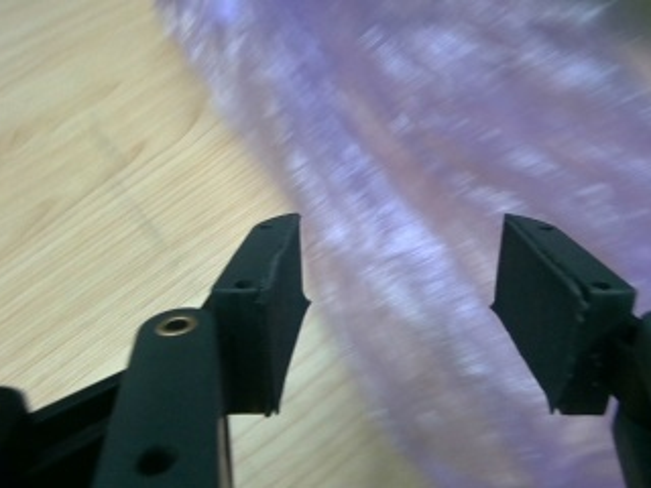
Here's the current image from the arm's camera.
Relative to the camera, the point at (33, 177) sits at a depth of 22.8 cm.
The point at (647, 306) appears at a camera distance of 13.8 cm.
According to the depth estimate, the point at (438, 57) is 22.0 cm from the camera.
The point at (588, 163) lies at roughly 17.2 cm from the camera.
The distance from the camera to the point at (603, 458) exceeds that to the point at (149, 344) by 5.0 cm.
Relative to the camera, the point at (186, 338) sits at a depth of 7.0 cm.
